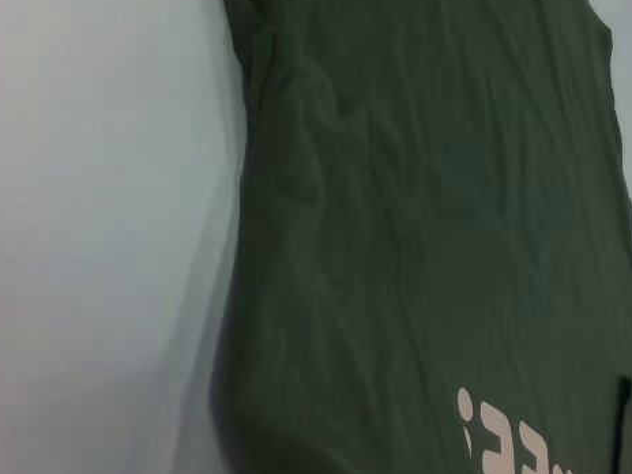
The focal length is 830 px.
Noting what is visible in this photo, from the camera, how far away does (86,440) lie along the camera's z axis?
0.592 ft

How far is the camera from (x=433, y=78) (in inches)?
15.75

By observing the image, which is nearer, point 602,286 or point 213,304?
point 213,304

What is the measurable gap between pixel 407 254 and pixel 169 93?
0.129 metres

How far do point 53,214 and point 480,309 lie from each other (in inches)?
9.24

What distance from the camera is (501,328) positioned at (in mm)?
395

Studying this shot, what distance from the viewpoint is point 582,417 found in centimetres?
46.4

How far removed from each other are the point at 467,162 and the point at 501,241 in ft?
0.149

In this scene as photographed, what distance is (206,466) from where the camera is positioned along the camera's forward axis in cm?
20.9

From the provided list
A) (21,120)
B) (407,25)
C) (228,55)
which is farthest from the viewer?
(407,25)

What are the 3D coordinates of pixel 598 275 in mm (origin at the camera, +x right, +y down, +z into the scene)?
(189, 26, 563)

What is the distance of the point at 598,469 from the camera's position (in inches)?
18.39

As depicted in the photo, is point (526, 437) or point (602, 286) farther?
point (602, 286)

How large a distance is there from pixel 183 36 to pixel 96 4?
0.112 ft

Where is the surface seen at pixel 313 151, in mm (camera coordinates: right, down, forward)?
(-1, -27, 263)

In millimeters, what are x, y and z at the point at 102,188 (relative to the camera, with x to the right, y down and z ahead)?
(-52, -12, 201)

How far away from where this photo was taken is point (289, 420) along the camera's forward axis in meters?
0.229

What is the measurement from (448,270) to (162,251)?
17.1cm

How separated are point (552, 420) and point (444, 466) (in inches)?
5.27

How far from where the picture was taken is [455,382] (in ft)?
1.105

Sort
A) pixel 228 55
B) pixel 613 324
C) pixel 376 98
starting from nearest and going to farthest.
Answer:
pixel 228 55 → pixel 376 98 → pixel 613 324

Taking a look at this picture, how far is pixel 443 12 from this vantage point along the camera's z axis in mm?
436

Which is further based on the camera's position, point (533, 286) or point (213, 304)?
point (533, 286)
